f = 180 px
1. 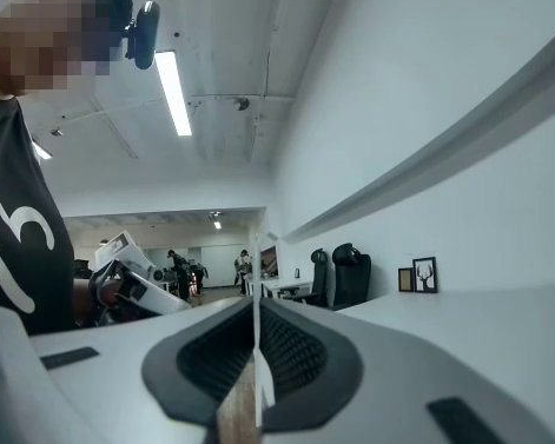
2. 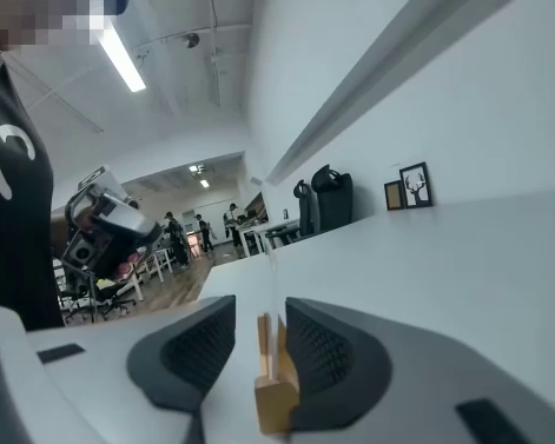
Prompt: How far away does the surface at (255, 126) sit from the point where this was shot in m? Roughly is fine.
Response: 2.4 m.

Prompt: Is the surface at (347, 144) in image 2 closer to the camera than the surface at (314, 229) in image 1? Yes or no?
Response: Yes.

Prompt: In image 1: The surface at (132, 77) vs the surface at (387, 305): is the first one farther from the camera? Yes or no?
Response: Yes.

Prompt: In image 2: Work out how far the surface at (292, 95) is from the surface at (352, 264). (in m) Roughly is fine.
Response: 1.3 m.

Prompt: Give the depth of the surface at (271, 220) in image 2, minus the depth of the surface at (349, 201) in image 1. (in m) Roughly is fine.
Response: 1.8 m.

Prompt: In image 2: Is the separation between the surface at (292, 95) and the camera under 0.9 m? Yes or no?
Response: No.

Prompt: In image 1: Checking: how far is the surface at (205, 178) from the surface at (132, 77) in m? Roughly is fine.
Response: 2.0 m.

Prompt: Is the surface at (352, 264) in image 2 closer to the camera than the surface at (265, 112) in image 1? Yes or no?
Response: Yes.

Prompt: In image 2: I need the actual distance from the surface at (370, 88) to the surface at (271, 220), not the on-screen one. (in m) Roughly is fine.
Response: 2.6 m.

